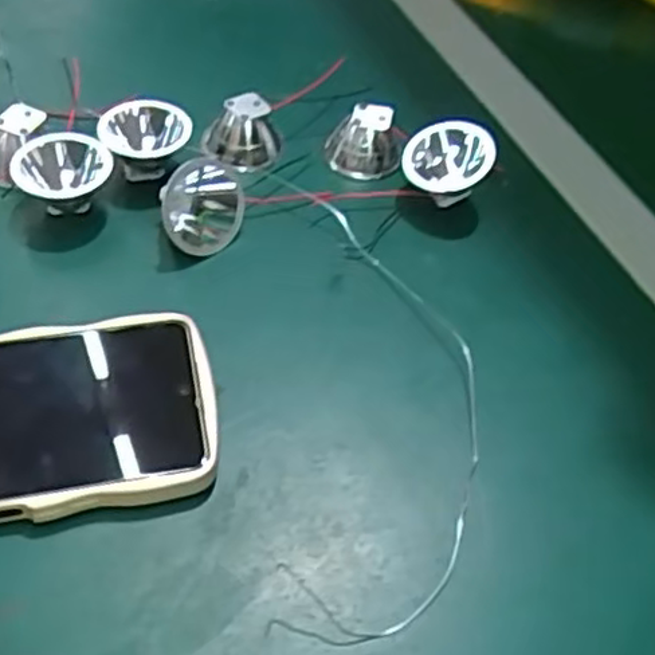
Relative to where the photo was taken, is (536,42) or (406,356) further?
(536,42)

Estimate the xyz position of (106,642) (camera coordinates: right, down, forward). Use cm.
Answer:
(-7.3, 10.4, 28.5)

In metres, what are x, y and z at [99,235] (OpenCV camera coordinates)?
(-0.108, -0.044, 0.400)

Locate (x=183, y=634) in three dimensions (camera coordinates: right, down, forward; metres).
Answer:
(-0.048, 0.103, 0.289)

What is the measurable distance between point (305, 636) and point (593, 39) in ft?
1.61

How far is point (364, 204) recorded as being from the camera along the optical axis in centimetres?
42.3

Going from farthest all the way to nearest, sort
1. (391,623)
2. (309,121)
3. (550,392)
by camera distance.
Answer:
1. (309,121)
2. (550,392)
3. (391,623)

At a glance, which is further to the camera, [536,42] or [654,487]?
[536,42]

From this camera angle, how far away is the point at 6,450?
12.15 inches

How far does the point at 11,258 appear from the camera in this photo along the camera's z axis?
0.39 metres

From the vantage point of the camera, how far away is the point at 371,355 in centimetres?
37.0

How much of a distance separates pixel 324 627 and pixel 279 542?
0.112 ft

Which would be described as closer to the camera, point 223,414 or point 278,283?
point 223,414

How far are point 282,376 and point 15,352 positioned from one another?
4.27 inches

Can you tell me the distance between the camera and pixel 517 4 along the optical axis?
595 mm

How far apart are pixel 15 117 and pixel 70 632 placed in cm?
25.0

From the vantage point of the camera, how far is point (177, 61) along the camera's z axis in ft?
1.72

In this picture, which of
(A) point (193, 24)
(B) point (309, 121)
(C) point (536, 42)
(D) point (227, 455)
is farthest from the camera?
(C) point (536, 42)

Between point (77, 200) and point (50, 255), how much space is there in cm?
3.0

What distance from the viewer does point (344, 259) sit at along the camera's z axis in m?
0.40

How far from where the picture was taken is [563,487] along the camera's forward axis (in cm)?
33.6

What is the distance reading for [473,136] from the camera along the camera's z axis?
0.42m

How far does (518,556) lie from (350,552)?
63mm
